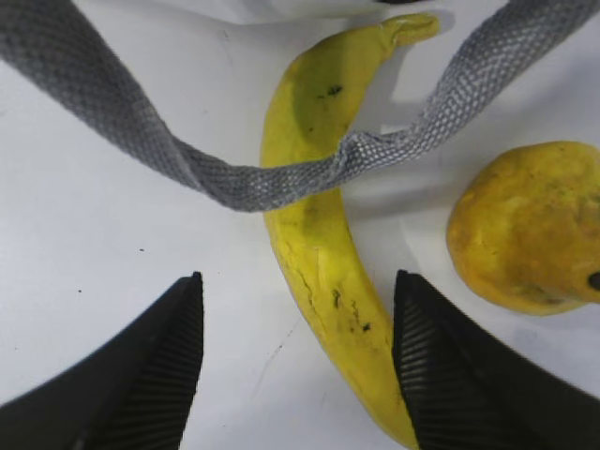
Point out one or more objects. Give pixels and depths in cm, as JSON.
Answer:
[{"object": "pear", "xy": [525, 225], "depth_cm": 16.2}, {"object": "banana", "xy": [318, 225], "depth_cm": 17.7}]

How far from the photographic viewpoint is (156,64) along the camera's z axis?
0.206m

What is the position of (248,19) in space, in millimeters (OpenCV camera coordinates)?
(-24, -84, 207)

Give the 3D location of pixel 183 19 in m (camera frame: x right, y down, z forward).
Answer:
(-0.053, -0.084, 0.205)

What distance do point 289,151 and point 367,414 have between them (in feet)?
0.479

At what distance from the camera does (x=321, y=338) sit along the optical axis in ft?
0.621

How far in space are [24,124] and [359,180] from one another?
0.503 ft

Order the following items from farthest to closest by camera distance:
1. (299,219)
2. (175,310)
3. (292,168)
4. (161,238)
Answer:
1. (161,238)
2. (299,219)
3. (292,168)
4. (175,310)

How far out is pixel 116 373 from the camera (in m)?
0.075

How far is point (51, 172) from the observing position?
20.9 centimetres

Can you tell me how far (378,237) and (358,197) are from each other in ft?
0.074

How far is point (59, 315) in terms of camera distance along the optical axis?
21.7 cm

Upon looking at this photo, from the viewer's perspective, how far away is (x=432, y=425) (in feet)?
0.306

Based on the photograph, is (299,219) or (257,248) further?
(257,248)

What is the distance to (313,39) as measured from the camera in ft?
0.689

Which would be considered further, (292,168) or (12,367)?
(12,367)

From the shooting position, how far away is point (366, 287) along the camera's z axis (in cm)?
18.4

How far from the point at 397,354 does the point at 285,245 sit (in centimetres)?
7.4
